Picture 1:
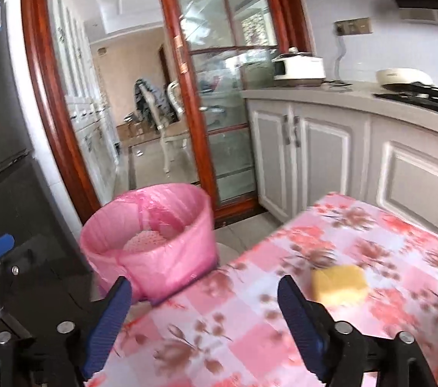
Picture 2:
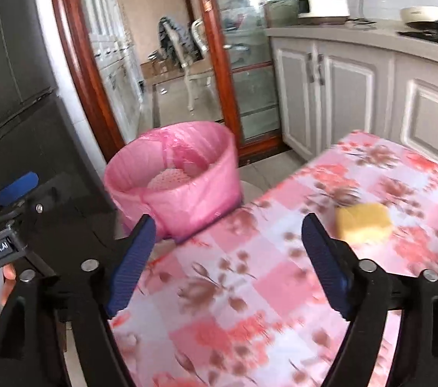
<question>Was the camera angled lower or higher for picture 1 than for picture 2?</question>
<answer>Higher.</answer>
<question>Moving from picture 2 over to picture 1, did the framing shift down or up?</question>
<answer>Up.</answer>
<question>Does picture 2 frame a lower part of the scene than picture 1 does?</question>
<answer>Yes.</answer>
